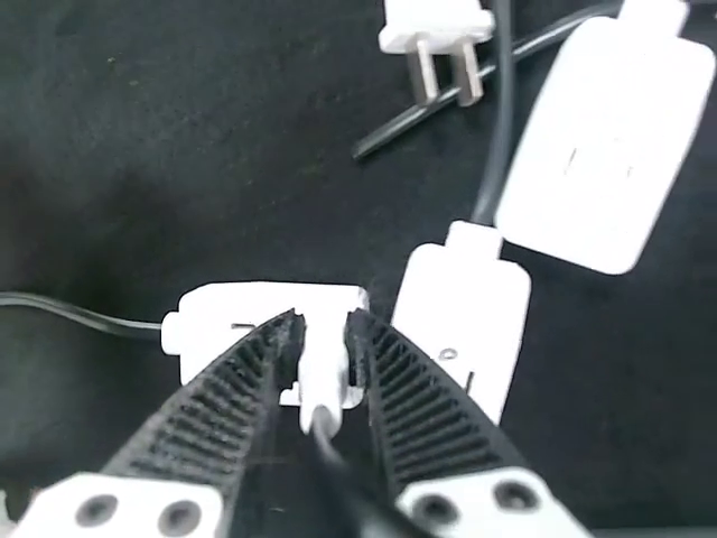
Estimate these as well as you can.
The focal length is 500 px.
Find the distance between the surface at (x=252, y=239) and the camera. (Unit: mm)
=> 150
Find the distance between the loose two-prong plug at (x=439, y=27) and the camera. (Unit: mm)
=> 119
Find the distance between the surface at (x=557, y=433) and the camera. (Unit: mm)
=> 135
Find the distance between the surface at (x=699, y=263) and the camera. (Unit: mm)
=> 121
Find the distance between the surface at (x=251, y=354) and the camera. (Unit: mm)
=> 112
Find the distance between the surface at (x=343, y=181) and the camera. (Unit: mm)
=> 142
